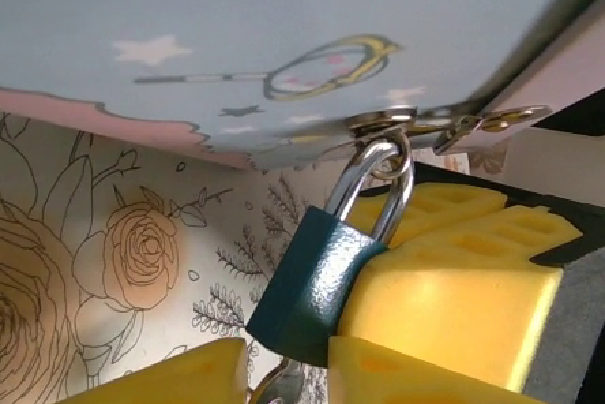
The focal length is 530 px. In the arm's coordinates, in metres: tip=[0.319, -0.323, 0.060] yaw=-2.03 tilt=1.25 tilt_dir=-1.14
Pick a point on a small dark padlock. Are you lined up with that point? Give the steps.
Small dark padlock: at (314, 281)
Spot straight below the gripper: (104, 364)
Offset right in the picture ≈ -0.006 m (measured parallel to the ground, though from here the point appears right of the landing spot)
Offset up in the picture ≈ 0.012 m
Picture right, in the arm's axes = (cos(yaw), sin(yaw)) = (cos(-2.03), sin(-2.03)) = (-0.443, -0.896)
Picture up, in the arm's axes = (-sin(yaw), cos(yaw)) = (0.896, -0.443)
Move = offset right * picture right + offset up * picture up = -0.006 * (-0.443, -0.896) + 0.012 * (0.896, -0.443) = (0.013, 0.000) m
Goal = tip + move = (0.319, -0.323) + (0.013, 0.000) = (0.332, -0.323) m
Length of the move = sqrt(0.013^2 + 0.000^2) = 0.013 m
Lined up (within 0.02 m)? 0.013 < 0.02, so yes
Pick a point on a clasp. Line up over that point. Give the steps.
Clasp: at (384, 124)
Spot straight below the gripper: (104, 364)
Offset right in the picture ≈ 0.004 m
Offset up in the picture ≈ 0.042 m
Picture right, in the arm's axes = (cos(yaw), sin(yaw)) = (cos(-2.03), sin(-2.03)) = (-0.443, -0.896)
Picture up, in the arm's axes = (-sin(yaw), cos(yaw)) = (0.896, -0.443)
Move = offset right * picture right + offset up * picture up = 0.004 * (-0.443, -0.896) + 0.042 * (0.896, -0.443) = (0.036, -0.022) m
Goal = tip + move = (0.319, -0.323) + (0.036, -0.022) = (0.355, -0.345) m
Length of the move = sqrt(0.036^2 + (-0.022)^2) = 0.042 m
Lined up already (within 0.02 m)? 0.042 >= 0.02, so no
